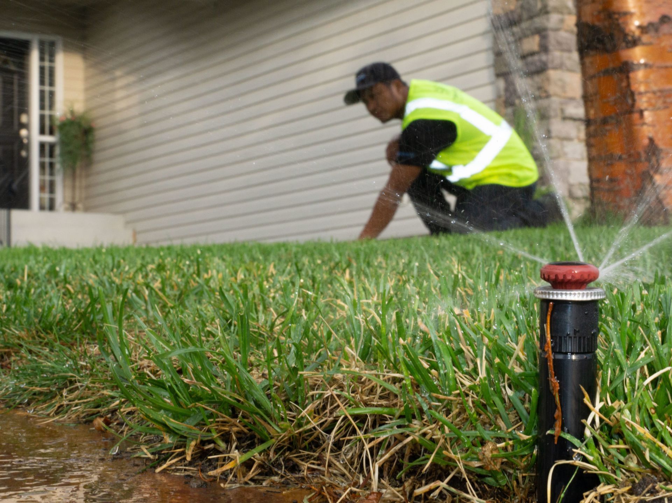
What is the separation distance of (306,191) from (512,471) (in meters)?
7.30

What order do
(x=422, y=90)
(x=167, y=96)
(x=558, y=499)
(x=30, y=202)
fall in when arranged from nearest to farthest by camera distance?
1. (x=558, y=499)
2. (x=167, y=96)
3. (x=422, y=90)
4. (x=30, y=202)

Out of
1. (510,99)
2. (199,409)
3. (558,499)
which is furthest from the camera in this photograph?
(510,99)

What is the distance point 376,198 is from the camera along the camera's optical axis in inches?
293

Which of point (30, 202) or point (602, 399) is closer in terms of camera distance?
point (602, 399)

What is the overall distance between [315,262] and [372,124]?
4.56 m

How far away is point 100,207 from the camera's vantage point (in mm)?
11406

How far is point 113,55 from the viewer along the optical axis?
2367mm

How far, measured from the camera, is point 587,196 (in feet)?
8.89

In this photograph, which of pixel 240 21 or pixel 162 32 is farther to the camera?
pixel 240 21

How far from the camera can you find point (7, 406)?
1818 millimetres

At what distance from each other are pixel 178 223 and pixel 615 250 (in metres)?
8.40

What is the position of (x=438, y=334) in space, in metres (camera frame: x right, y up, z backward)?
(0.21, -0.17, -1.42)

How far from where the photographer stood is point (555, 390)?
1.00 metres

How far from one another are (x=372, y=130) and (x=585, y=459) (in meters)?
6.59

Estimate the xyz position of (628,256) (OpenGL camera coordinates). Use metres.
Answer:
(0.87, -0.02, -2.07)

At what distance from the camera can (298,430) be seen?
4.10ft

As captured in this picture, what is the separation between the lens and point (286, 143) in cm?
885

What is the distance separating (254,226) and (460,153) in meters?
6.49

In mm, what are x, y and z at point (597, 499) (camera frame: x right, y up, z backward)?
(373, -354, -997)

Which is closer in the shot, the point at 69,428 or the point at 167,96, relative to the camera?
the point at 69,428

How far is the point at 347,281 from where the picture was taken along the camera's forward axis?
7.90ft

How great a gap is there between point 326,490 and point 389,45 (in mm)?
6646
